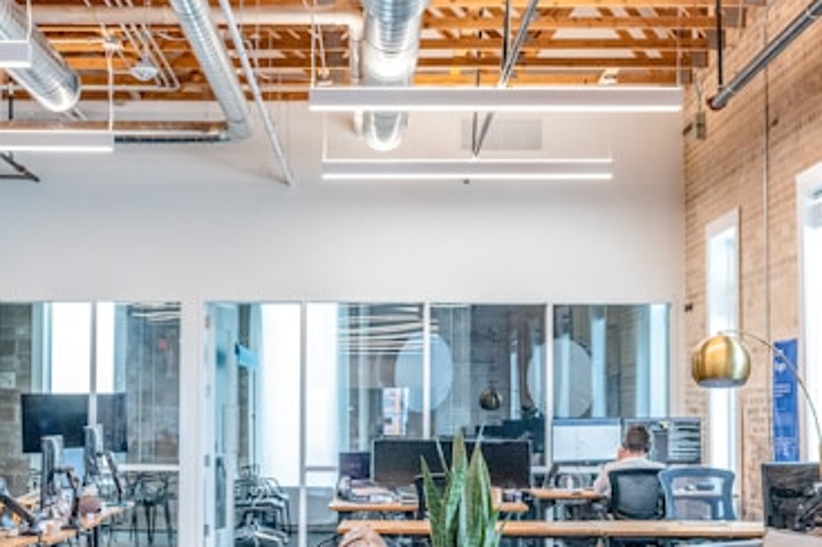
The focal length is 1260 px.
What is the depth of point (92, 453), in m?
7.977
